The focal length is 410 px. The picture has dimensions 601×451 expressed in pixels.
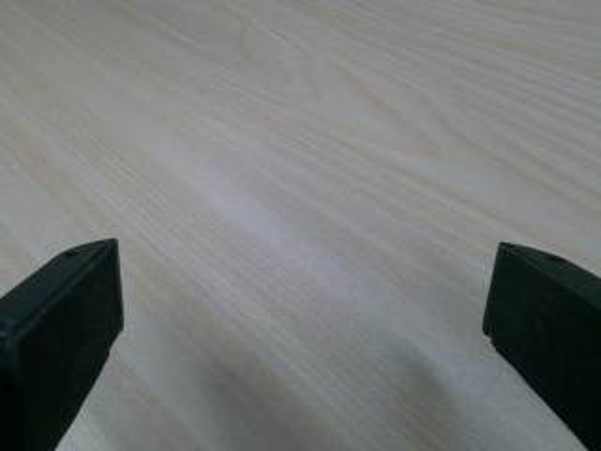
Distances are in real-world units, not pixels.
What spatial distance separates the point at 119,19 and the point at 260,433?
8.51 inches

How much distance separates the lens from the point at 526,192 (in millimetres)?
155

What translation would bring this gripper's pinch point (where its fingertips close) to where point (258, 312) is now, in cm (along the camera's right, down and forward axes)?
(-1.2, 2.1, 1.5)

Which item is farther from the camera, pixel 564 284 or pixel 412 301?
pixel 412 301

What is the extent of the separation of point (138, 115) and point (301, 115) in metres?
0.072

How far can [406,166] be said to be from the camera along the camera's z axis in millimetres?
161

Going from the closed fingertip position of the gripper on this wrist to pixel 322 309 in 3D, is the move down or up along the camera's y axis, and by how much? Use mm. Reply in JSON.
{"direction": "down", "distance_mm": 20}

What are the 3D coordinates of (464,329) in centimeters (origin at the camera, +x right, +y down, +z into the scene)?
(4.9, 3.1, 12.7)

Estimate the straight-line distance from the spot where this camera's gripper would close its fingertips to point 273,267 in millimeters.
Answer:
26

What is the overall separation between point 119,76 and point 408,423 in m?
0.186

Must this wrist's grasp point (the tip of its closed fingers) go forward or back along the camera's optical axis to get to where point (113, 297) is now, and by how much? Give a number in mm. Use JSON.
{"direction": "back", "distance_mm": 31}

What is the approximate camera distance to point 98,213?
14.6 centimetres

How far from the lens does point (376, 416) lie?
0.113 meters

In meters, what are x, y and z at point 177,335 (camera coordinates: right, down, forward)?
(-0.038, 0.034, 0.123)

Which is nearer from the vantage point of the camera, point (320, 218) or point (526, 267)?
point (526, 267)

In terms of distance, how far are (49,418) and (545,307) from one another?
3.42 inches

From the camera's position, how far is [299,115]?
0.175 meters

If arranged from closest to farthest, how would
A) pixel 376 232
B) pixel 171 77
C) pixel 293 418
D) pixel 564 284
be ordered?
pixel 564 284
pixel 293 418
pixel 376 232
pixel 171 77

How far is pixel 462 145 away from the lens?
0.549 feet

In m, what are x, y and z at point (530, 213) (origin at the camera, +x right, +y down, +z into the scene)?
(0.080, -0.004, 0.151)

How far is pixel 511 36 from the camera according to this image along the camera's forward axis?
8.10 inches

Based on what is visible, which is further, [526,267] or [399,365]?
[399,365]

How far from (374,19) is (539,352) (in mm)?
185

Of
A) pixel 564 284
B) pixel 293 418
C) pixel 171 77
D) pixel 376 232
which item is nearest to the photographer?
pixel 564 284

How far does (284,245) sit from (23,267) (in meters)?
0.091

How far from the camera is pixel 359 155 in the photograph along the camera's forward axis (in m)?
0.164

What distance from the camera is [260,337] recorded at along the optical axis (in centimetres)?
12.4
